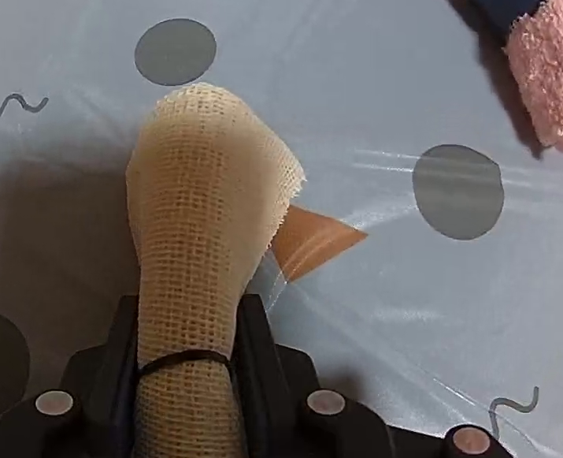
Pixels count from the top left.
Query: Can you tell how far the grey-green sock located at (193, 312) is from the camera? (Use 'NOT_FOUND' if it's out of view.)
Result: NOT_FOUND
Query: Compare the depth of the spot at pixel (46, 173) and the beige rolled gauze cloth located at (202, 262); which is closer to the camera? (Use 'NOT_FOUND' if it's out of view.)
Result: the beige rolled gauze cloth located at (202, 262)
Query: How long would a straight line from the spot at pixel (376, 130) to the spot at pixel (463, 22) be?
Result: 2.4 in
